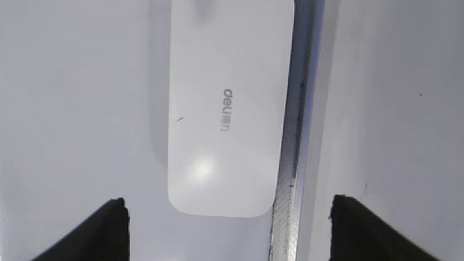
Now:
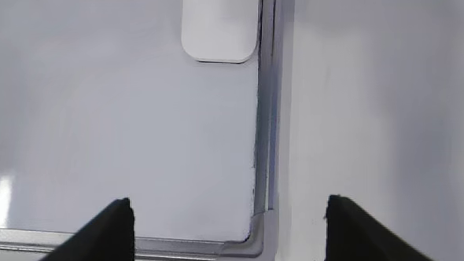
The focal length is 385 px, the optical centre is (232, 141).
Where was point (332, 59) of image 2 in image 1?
[370, 189]
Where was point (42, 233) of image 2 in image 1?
out of view
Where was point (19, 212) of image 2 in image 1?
out of view
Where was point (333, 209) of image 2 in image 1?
on the gripper
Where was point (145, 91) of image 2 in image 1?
hidden
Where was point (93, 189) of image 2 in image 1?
out of view
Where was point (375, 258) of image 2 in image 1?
on the gripper
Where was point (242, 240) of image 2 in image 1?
out of view
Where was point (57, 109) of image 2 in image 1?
[15, 252]
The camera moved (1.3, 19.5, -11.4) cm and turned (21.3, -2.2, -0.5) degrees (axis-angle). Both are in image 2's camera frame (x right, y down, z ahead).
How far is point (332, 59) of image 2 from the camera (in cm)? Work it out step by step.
Match in image 1: (370, 189)
Lens distortion: small
Without the rotation = (370, 189) rotated by (-21.3, 2.2, 0.5) degrees = (405, 353)
Disparity in y = 353 − 59 = 294 px
Pixels from centre = 353 − 141 = 212 px
Depth = (focal length × move down − pixels from centre × move ahead) ÷ disparity = (385 × 19.5 − 212 × (-11.4)) ÷ 294 = (7507.5 − (-2416.8)) ÷ 294 = 9924.3 ÷ 294 = 33.8 cm
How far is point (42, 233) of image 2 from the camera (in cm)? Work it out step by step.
Match in image 1: out of view, so can't triangulate
Estimated depth ≈ 32.4 cm
